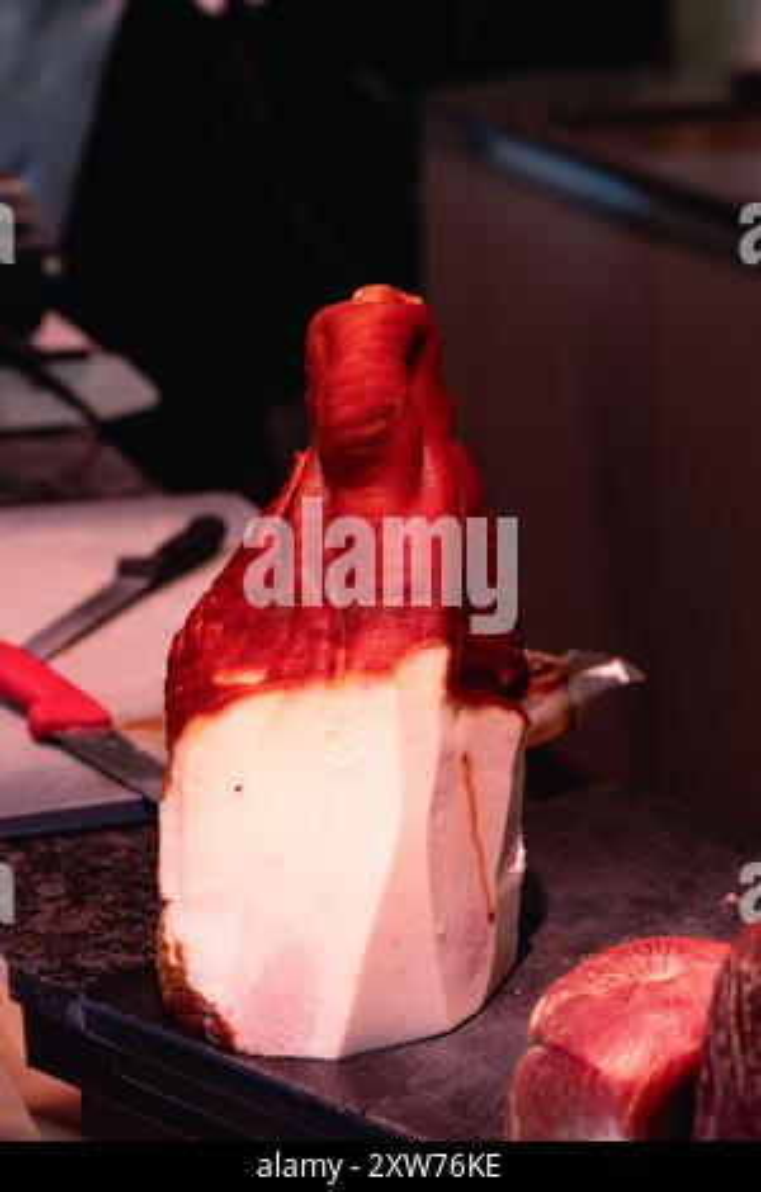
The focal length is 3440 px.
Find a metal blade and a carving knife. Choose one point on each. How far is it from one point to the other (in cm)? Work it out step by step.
Metal blade: at (87, 617), depth ≈ 223.1 cm
Carving knife: at (133, 584), depth ≈ 229.1 cm
Gap across the image ≈ 3.3 cm
Depth gap = 229.1 − 223.1 = 6.0 cm
Straight-line distance = √(gap across the image² + depth gap²) = √(3.3² + 6.0²) = 6.8 cm
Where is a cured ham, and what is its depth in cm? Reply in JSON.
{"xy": [343, 744], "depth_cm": 165.3}
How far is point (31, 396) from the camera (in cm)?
290.3
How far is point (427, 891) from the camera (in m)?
1.673
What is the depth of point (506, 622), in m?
1.716
